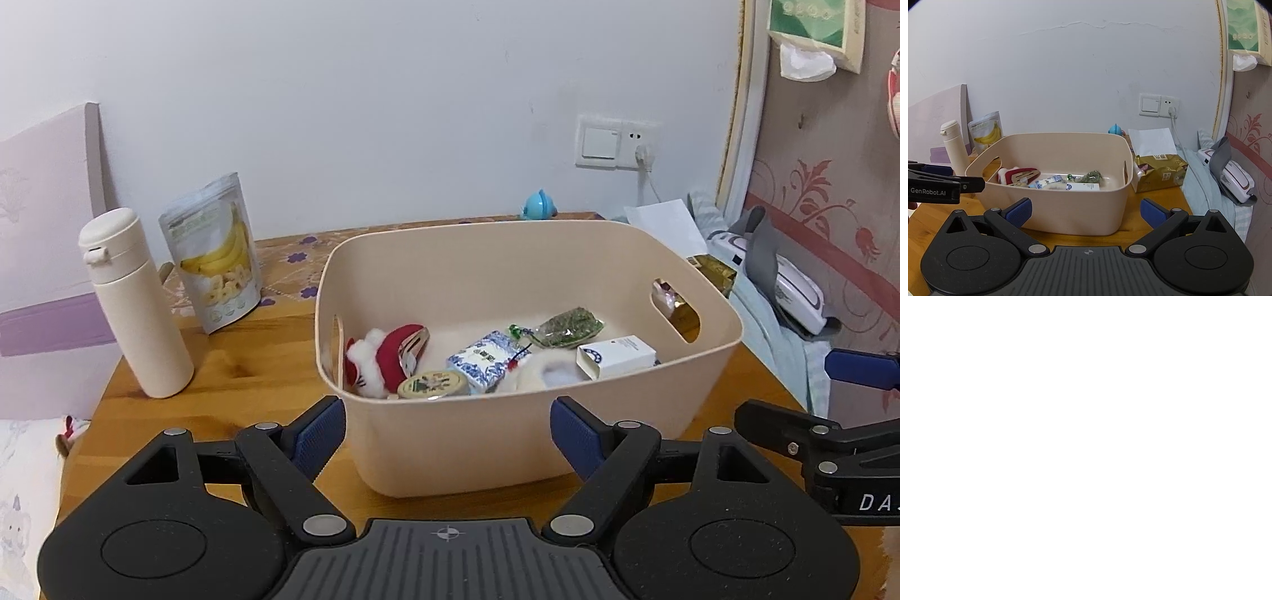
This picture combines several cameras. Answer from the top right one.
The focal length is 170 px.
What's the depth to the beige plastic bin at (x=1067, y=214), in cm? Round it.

Looks like 23 cm.

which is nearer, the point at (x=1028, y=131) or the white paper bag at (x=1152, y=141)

Going with the white paper bag at (x=1152, y=141).

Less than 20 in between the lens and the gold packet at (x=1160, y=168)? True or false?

True

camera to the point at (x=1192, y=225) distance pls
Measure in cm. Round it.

8 cm from the camera.

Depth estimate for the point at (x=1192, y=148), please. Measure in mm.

Looks like 685 mm.

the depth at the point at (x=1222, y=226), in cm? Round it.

That's 6 cm.

